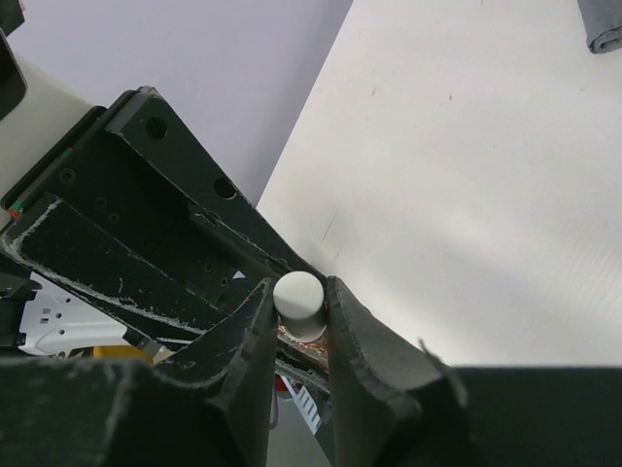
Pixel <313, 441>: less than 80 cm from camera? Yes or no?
Yes.
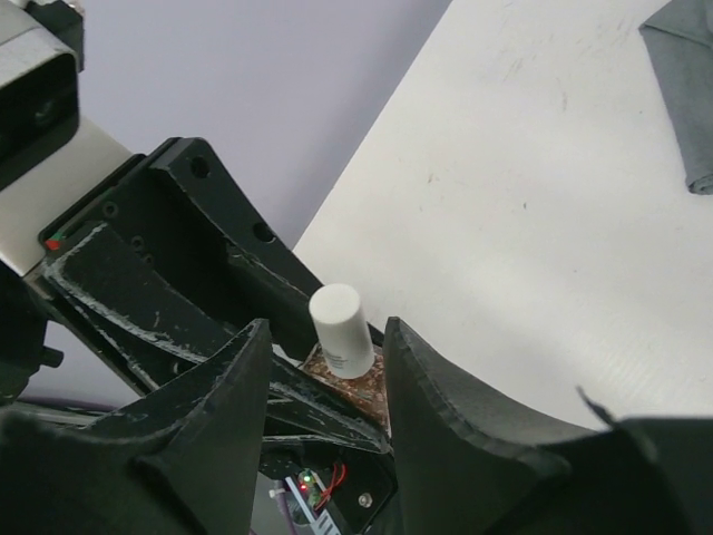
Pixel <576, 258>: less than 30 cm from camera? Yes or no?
No.
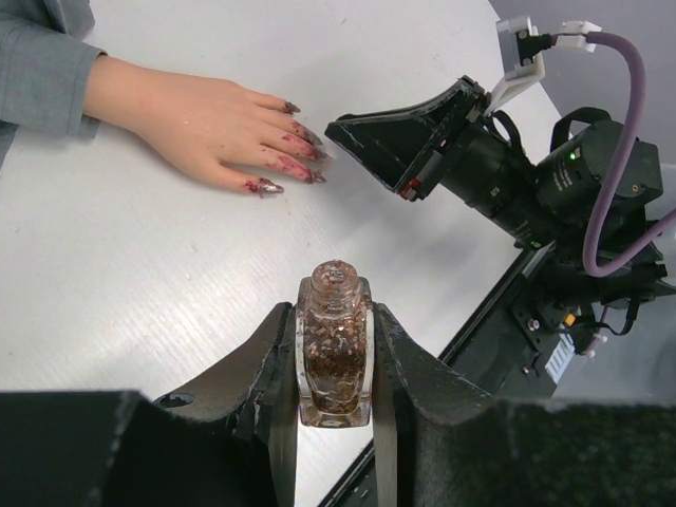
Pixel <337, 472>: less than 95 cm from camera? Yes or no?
Yes.
